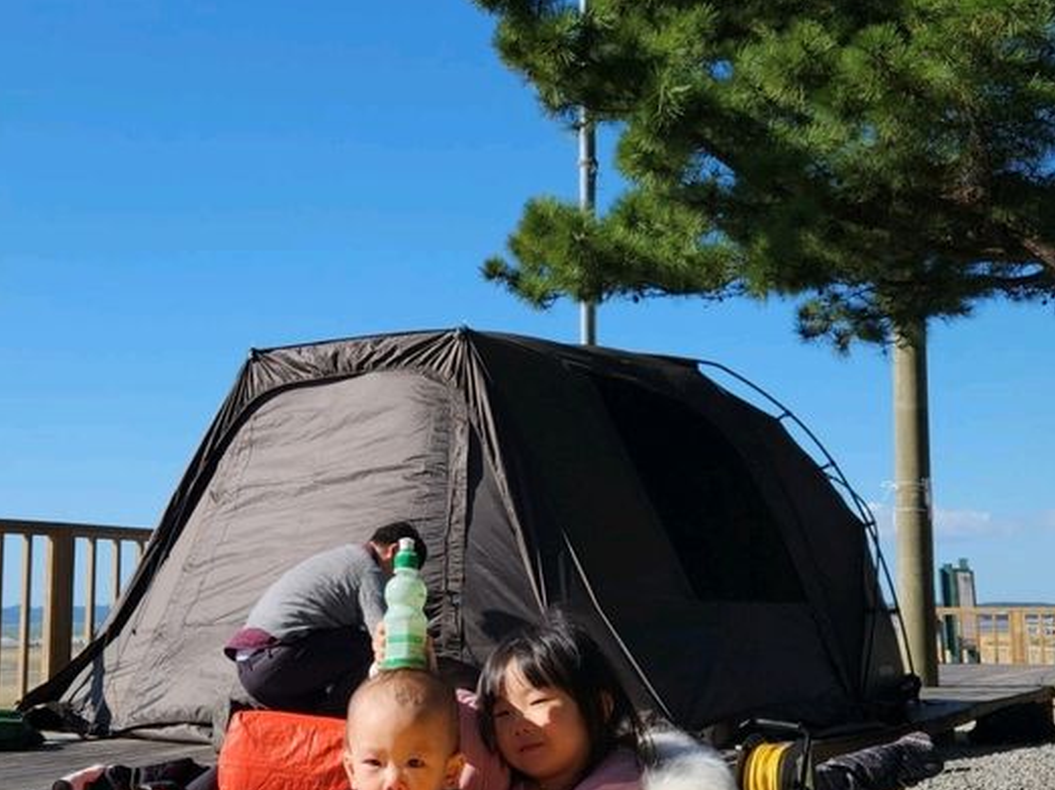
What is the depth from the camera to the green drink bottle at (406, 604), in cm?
246.9
